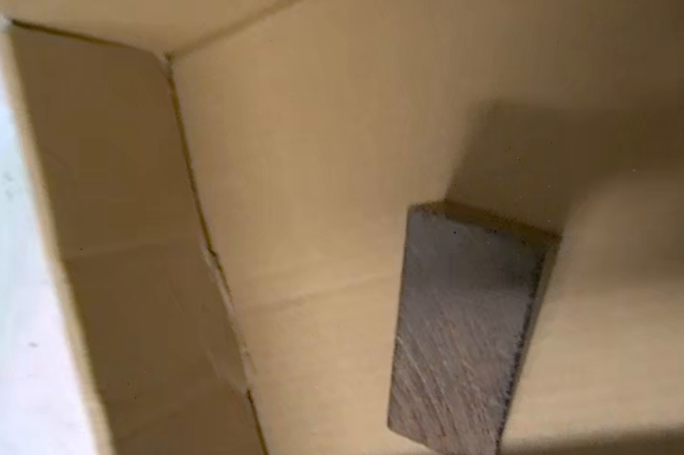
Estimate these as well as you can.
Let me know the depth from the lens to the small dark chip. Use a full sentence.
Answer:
The depth of the small dark chip is 15.5cm.
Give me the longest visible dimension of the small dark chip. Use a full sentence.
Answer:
At full length, the small dark chip measures close to 5.9cm.
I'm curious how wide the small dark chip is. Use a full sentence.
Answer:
Edge to edge, the small dark chip spans 3.3cm.
